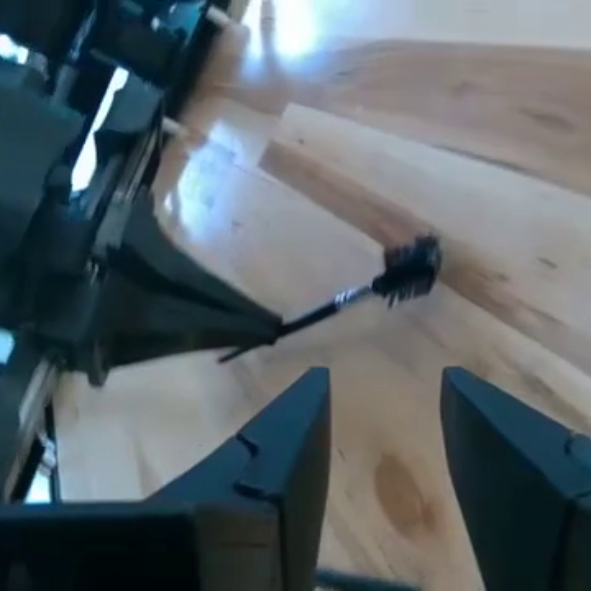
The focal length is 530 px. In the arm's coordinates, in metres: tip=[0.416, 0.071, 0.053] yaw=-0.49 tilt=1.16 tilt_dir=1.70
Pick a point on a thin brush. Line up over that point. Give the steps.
Thin brush: pixel (404, 281)
Spot straight below the gripper: (556, 427)
Gap right in the picture ≈ -0.037 m
Gap up in the picture ≈ 0.055 m
Picture right, in the arm's axes = (cos(yaw), sin(yaw)) = (cos(-0.49), sin(-0.49)) = (0.882, -0.471)
Picture up, in the arm's axes = (-sin(yaw), cos(yaw)) = (0.471, 0.882)
Move = gap right × picture right + gap up × picture up = -0.037 × (0.882, -0.471) + 0.055 × (0.471, 0.882) = (-0.007, 0.066) m
Goal = tip + move = (0.416, 0.071) + (-0.007, 0.066) = (0.409, 0.137) m
Distance to move = √((-0.007)² + 0.066²) = 0.066 m
Lined up before moving (within 0.02 m)? 0.066 ≥ 0.02, so no
